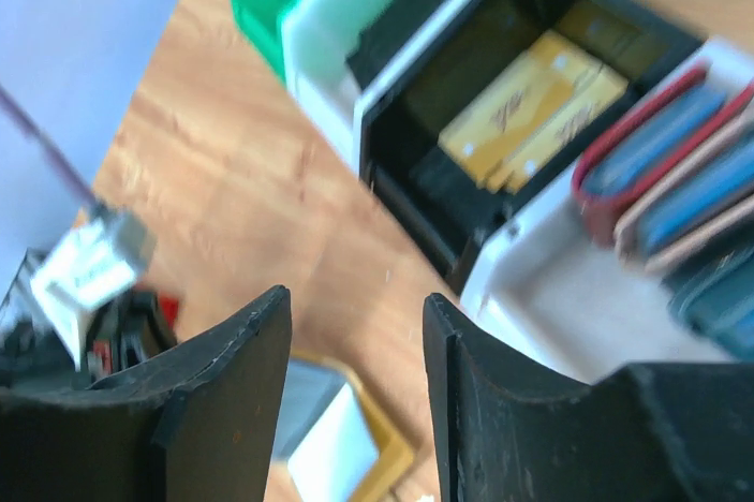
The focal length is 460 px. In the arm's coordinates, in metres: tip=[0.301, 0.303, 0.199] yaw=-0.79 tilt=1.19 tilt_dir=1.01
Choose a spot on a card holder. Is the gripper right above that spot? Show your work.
Card holder: pixel (664, 129)
Where the gripper would land: (503, 329)
Error right in the picture ≈ 0.098 m
Error up in the picture ≈ 0.073 m
Picture right, in the arm's axes = (cos(yaw), sin(yaw)) = (cos(-0.79), sin(-0.79)) = (0.704, -0.710)
Picture up, in the arm's axes = (-sin(yaw), cos(yaw)) = (0.710, 0.704)
Move = error right · picture right + error up · picture up = 0.098 · (0.704, -0.710) + 0.073 · (0.710, 0.704) = (0.121, -0.018) m
Goal = tip + move = (0.301, 0.303) + (0.121, -0.018) = (0.422, 0.285) m
Length of the move = √(0.121² + (-0.018)²) = 0.122 m
Lined up (within 0.02 m)? 0.122 ≥ 0.02, so no
